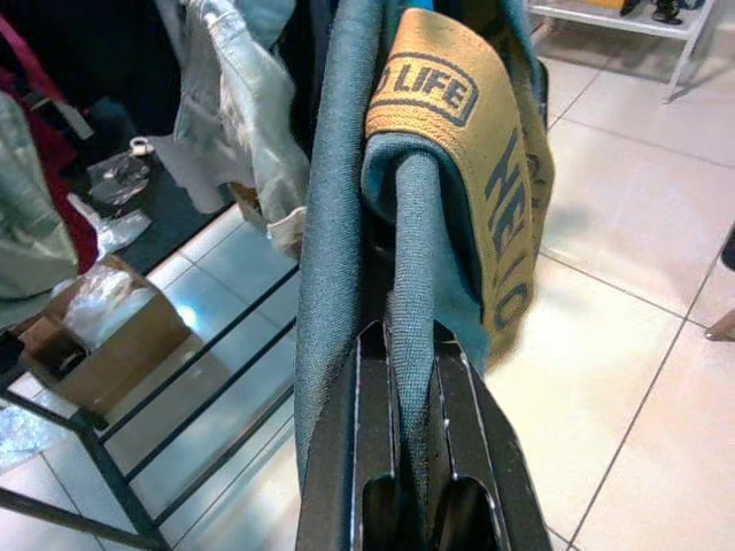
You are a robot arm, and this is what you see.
Query: Measure the yellow strap at <494, 172> to the spot at <230, 114>, straight line.
(A) 11.2cm
(B) 34.5cm
(C) 19.7cm
(D) 60.5cm
Result: B
Query: Work out which of the spot at <16, 440> and the yellow strap at <494, 172> is closer to the camera.
(A) the spot at <16, 440>
(B) the yellow strap at <494, 172>
Result: B
Query: I wonder if the spot at <495, 471> is further away from the camera than the spot at <20, 300>.
(A) Yes
(B) No
Result: B
Query: From the camera, how far is the spot at <716, 478>?
(A) 86.6cm
(B) 45.8cm
Result: A
